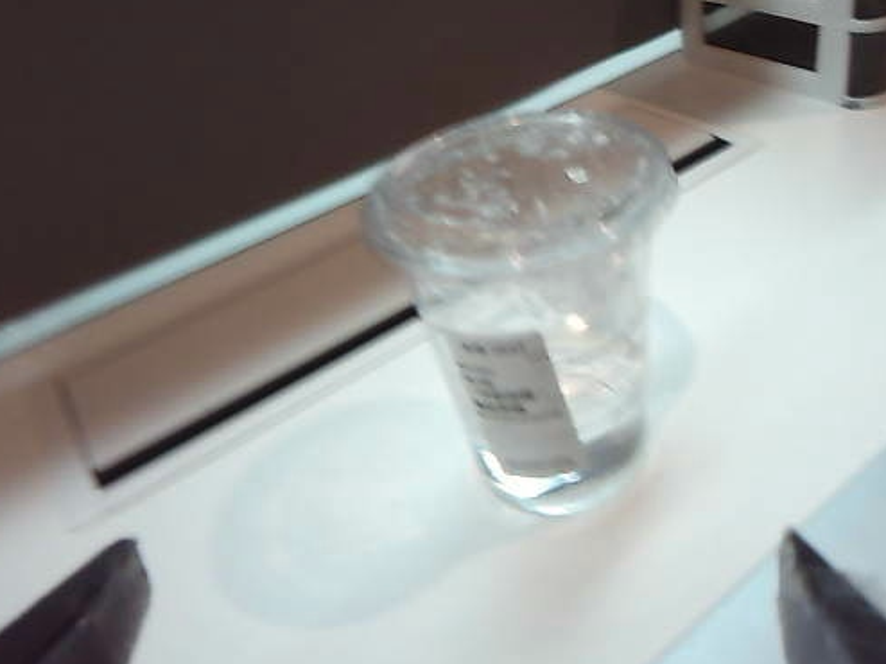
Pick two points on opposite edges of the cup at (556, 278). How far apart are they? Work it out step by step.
Actual size: about 13.0 cm
Edge pixels: (479, 118), (639, 447)
Apparent size = sqrt((639 - 479)^2 + (447 - 118)^2) = 366 px
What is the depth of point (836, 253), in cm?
38.9
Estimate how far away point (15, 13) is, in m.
0.36
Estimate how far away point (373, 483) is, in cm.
31.2
